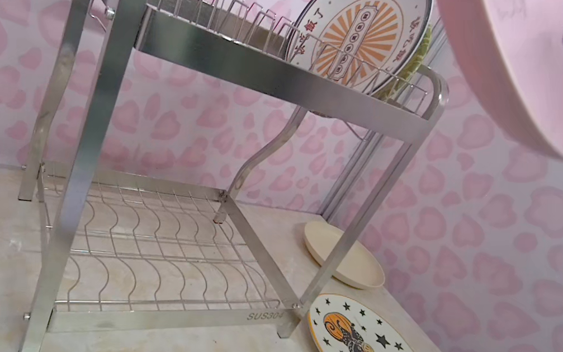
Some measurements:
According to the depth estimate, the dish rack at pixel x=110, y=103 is 27.0 centimetres from the camera.
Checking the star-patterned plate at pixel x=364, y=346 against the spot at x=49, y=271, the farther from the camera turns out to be the star-patterned plate at pixel x=364, y=346.
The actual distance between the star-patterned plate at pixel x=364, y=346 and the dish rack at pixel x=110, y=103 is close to 59.7 centimetres.
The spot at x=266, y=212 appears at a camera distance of 94.7 centimetres.
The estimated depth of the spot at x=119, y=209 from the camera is 62.9 centimetres.
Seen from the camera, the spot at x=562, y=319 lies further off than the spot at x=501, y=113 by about 54.9 centimetres.
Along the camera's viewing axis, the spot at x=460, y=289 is 90.4 centimetres out.
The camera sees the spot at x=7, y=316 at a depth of 37.0 centimetres.
